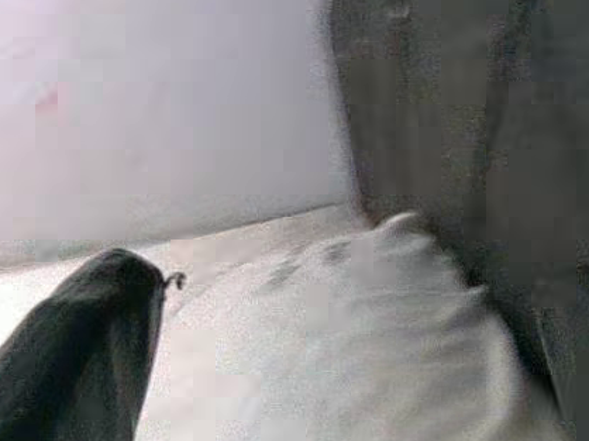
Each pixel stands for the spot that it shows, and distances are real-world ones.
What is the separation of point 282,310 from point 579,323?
0.971ft

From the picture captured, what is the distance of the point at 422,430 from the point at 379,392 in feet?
0.105

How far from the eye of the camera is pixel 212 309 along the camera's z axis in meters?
0.451

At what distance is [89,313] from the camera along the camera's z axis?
0.074m

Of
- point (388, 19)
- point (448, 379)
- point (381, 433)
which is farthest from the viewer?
point (388, 19)

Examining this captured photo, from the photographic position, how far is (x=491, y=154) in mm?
403

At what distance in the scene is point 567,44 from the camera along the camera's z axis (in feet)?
0.893

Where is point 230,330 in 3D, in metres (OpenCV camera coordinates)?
(-0.043, 0.074, 0.381)

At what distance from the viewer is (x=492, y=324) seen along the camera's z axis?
14.29 inches

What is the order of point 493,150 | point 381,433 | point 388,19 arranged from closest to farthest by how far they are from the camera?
point 381,433 < point 493,150 < point 388,19

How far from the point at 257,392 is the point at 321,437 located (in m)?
0.053

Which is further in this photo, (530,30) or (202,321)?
(202,321)

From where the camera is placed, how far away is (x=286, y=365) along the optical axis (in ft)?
1.003

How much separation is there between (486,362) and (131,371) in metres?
0.259

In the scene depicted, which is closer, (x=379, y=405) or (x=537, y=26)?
(x=379, y=405)

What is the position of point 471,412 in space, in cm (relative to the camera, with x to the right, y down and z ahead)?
(8.1, 8.8, 25.4)

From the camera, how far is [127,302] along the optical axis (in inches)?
3.26

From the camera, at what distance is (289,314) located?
365mm

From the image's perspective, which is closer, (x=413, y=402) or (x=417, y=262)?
(x=413, y=402)

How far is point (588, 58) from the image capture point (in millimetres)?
255

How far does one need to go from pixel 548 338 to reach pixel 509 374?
0.693 feet

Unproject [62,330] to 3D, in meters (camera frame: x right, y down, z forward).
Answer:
(-0.028, 0.014, 0.070)

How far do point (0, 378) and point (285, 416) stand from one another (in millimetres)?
218
